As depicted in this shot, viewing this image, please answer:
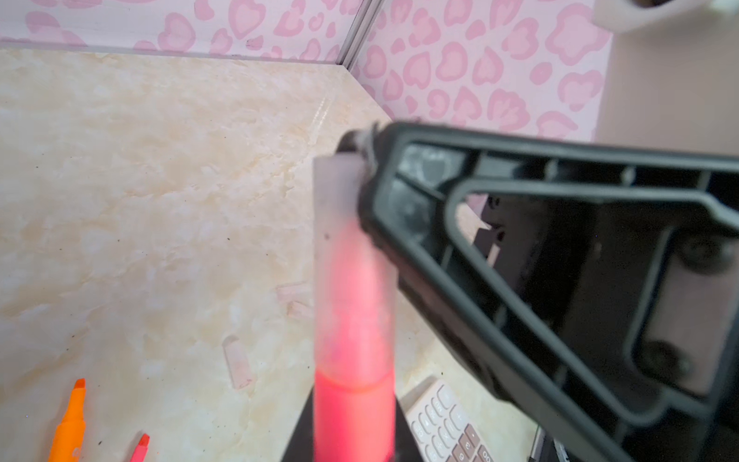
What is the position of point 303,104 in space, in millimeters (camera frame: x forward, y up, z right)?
(566, 219, -123)

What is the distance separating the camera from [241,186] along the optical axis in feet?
1.274

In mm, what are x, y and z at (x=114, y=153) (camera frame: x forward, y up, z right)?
(322, 80, -278)

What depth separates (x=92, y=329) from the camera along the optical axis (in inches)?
9.27

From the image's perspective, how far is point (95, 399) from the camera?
0.711ft

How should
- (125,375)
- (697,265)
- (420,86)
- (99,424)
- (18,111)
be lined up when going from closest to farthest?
(697,265) → (99,424) → (125,375) → (18,111) → (420,86)

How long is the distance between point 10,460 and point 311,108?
533mm

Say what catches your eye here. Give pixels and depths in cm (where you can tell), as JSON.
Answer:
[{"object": "pink pen", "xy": [352, 429], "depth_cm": 5.7}, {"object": "clear cap", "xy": [339, 240]}, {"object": "table", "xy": [108, 183], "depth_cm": 30.1}]

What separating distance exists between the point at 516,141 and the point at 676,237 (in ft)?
0.145

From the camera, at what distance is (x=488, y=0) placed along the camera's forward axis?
1.944ft

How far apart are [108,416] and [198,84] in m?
0.410

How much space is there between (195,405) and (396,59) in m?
0.730

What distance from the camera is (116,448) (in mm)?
210

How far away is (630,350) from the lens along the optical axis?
6.7 cm

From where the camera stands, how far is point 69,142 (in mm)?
302

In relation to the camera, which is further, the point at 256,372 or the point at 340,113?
the point at 340,113

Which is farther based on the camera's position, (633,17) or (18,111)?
(18,111)

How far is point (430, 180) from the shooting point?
5.0 centimetres
